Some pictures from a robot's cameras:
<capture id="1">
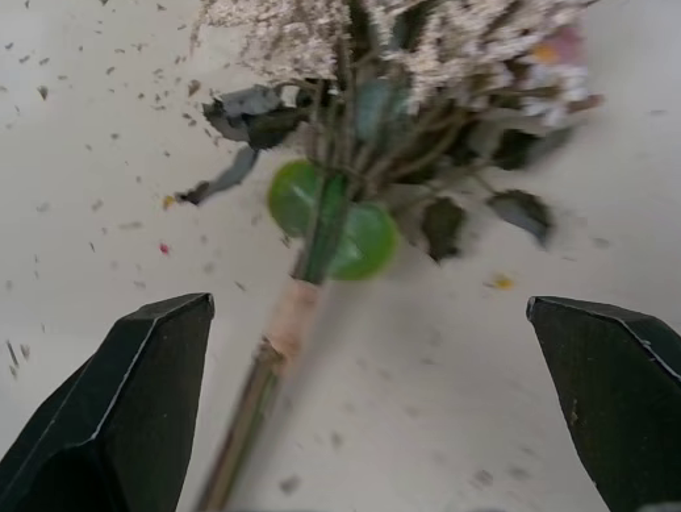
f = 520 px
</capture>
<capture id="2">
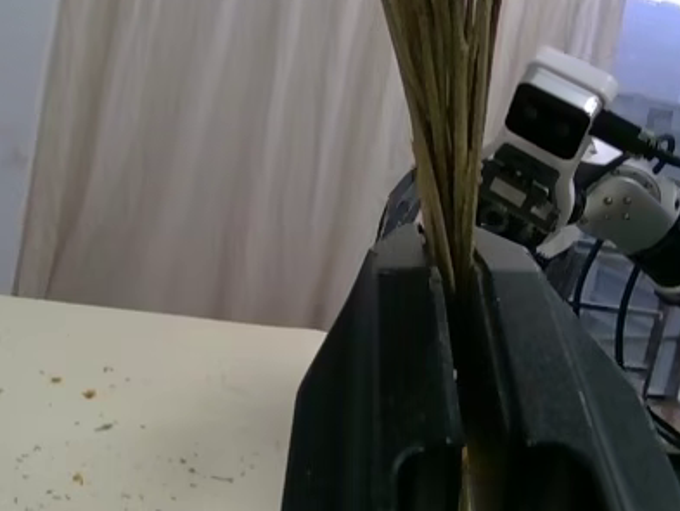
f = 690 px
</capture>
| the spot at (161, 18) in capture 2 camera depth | 1327 millimetres. |
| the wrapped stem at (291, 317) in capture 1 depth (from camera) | 164 millimetres. |
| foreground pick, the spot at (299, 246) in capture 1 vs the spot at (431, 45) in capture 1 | The spot at (431, 45) in capture 1. |
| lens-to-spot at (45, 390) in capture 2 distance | 485 millimetres. |
